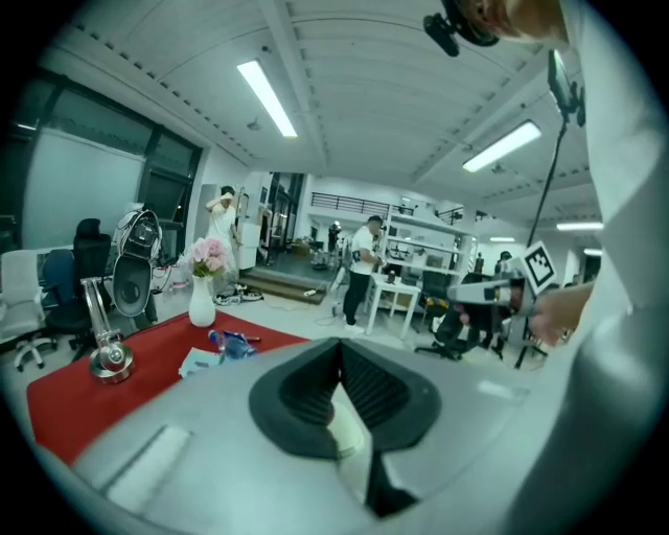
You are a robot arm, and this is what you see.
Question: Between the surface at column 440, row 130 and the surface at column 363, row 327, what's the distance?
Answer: They're about 2.96 meters apart.

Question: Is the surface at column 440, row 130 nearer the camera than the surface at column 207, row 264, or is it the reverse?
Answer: The surface at column 207, row 264 is closer.

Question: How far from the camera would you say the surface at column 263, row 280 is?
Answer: About 3.14 meters.

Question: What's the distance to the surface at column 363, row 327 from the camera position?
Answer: 2.22 meters from the camera.

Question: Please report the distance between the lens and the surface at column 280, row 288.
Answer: Roughly 2.91 meters from the viewpoint.

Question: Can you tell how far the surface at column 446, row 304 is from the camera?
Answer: Close to 2.29 meters.

